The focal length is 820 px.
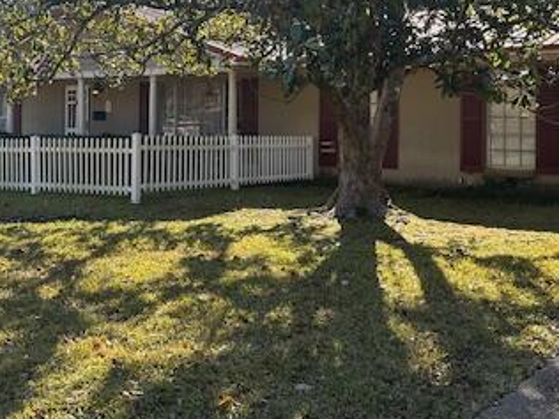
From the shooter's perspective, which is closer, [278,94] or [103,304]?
[103,304]

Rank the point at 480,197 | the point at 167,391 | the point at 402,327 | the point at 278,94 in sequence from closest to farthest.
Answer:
the point at 167,391 → the point at 402,327 → the point at 480,197 → the point at 278,94

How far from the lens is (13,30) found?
10.0m

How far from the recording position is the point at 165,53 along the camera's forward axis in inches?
438

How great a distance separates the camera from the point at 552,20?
843 cm

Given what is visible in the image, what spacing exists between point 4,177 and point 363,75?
8397 mm

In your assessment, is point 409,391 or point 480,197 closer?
point 409,391

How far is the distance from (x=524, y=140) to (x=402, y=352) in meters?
9.33

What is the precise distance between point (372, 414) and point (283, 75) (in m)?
2.03

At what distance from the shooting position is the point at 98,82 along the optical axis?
47.5 feet

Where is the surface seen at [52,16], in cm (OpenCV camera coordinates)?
(-278, -236, 988)

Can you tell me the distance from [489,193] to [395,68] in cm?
499

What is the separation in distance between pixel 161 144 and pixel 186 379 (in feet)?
29.1

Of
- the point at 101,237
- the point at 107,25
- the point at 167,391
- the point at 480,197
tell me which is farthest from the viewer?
the point at 480,197

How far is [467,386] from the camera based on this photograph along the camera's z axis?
4335 mm

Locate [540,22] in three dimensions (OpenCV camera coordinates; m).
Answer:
(2.65, -1.90, 8.07)

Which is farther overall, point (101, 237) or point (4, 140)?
point (4, 140)

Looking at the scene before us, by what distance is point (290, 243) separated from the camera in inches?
329

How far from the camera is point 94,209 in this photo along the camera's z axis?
11.3 metres

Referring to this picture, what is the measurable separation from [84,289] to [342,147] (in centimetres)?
467

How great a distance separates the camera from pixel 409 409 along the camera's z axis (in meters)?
4.03

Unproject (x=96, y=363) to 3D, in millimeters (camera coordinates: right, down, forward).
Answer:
(-990, 825, 4552)

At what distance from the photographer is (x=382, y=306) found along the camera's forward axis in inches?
230
